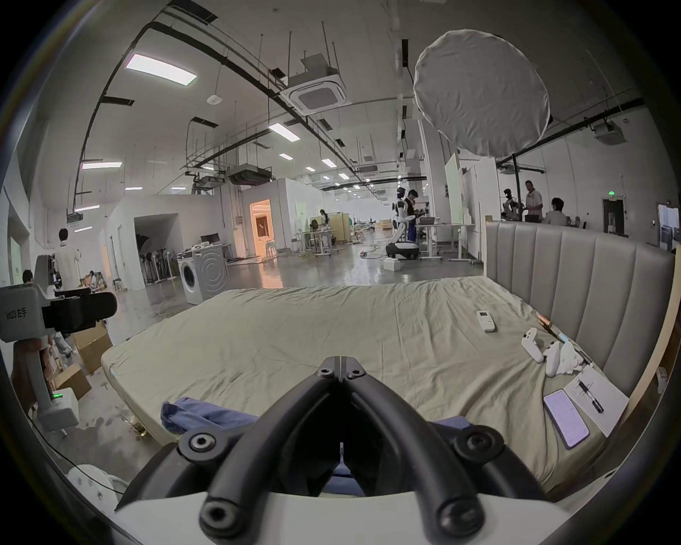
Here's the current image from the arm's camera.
The depth gap between the spot at (212, 339) and the farther spot at (330, 290) is 0.50 m.
The nearer to the camera, of the spot at (181, 253) and the spot at (310, 316), is the spot at (310, 316).
Along the camera's viewing axis, the spot at (362, 132) is 6.85 m out.
Depth comparison of the spot at (175, 227) and the spot at (367, 356): the farther is the spot at (175, 227).
The straight-line distance between the spot at (310, 316) and the spot at (212, 339) is 0.45 m.
Going straight from the spot at (367, 356) to the spot at (175, 227) covers 8.15 m.
